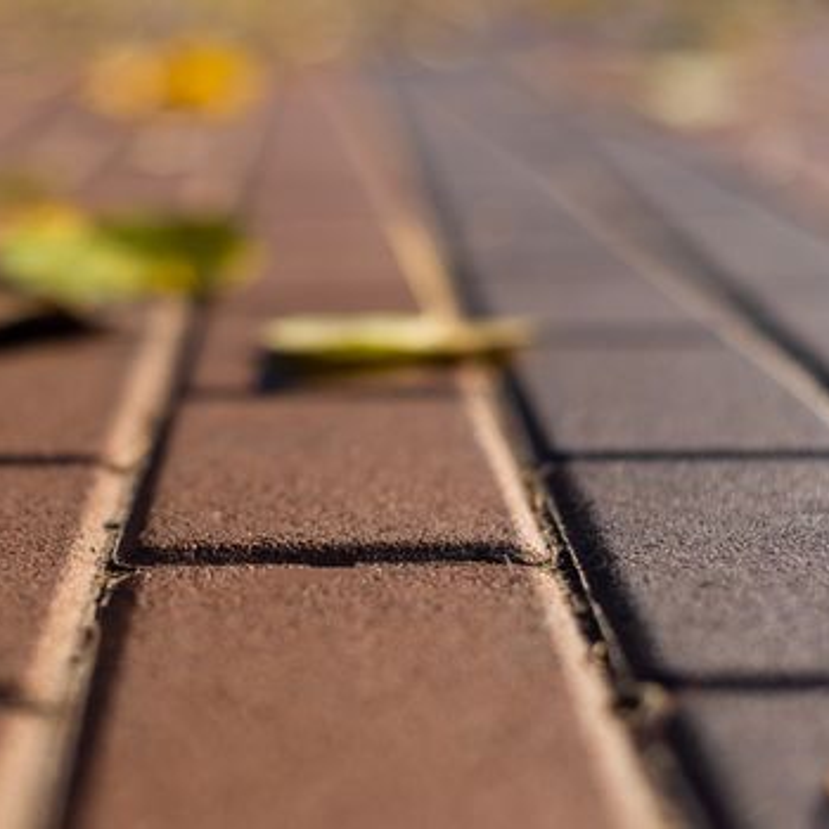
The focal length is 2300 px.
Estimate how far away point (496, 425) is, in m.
0.720
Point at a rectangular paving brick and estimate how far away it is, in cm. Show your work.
Location: (323, 482)
Edge pixels: (157, 486), (493, 482)
Size in pixels = sqrt((493 - 157)^2 + (486 - 482)^2) = 336 px
True size ≈ 9.8 cm
Depth = focal length * true size / size in pixels = 2300 * 9.8 / 336 = 67.1 cm
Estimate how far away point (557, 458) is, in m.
0.689
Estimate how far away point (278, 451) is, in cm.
69.6
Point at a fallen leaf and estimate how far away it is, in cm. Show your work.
Location: (389, 339)
Edge pixels: (264, 339), (529, 337)
Size in pixels = sqrt((529 - 264)^2 + (339 - 337)^2) = 265 px
True size ≈ 9.1 cm
Depth = focal length * true size / size in pixels = 2300 * 9.1 / 265 = 79.0 cm
